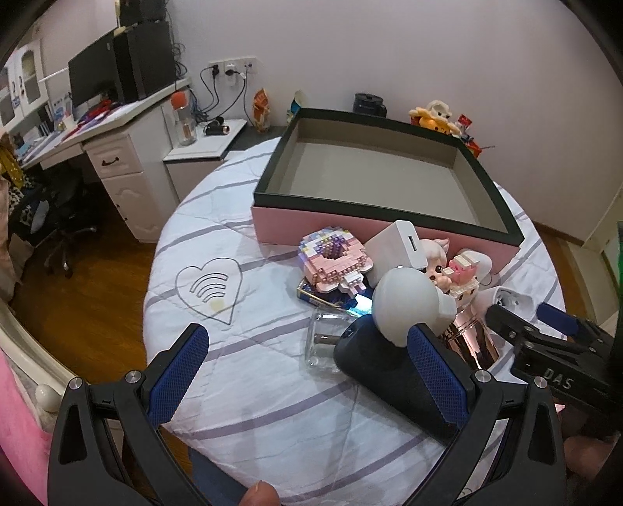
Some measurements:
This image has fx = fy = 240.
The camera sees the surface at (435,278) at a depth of 6.9 inches.
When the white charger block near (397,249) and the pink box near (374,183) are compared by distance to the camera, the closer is the white charger block.
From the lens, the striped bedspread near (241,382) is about 6.1 inches away.
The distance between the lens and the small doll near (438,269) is 7.1 inches.
